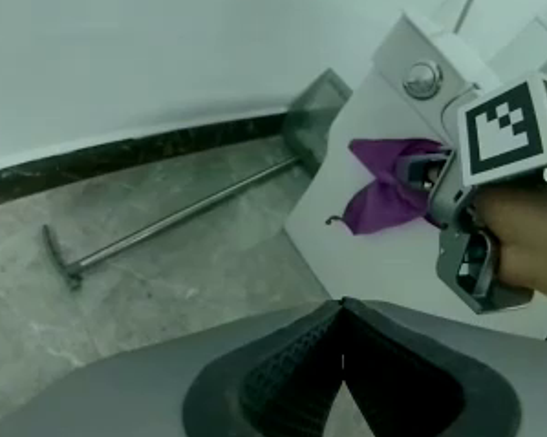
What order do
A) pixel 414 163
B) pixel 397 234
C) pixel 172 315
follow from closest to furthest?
pixel 414 163, pixel 397 234, pixel 172 315

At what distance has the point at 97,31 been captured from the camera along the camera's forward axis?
12.62 inches

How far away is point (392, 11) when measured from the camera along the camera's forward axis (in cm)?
56.3

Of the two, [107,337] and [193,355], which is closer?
[193,355]

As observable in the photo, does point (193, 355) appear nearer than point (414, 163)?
Yes

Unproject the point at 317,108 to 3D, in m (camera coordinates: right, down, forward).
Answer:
(0.115, -0.300, 0.710)

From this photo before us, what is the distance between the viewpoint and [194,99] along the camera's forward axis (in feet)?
1.798

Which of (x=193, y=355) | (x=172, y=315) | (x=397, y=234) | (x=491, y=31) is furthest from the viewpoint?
(x=491, y=31)

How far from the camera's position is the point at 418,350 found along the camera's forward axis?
0.069m

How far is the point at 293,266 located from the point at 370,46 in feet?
2.134

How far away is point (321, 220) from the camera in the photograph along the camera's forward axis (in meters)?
0.548

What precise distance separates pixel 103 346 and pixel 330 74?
77.8cm

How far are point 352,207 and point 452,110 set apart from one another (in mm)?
201

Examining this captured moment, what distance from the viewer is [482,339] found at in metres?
0.069

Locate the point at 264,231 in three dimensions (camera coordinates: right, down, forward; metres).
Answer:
(-0.022, 0.031, 0.668)

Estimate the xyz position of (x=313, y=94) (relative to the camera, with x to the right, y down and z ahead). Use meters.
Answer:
(0.103, -0.342, 0.702)

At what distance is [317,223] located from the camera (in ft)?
1.856

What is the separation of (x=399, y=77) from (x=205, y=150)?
1.765 feet

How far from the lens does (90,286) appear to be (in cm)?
48.4

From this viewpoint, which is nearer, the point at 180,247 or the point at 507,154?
the point at 507,154

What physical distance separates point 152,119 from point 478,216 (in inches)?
22.70

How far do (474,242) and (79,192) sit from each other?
0.670 m

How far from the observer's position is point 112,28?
32.7 centimetres
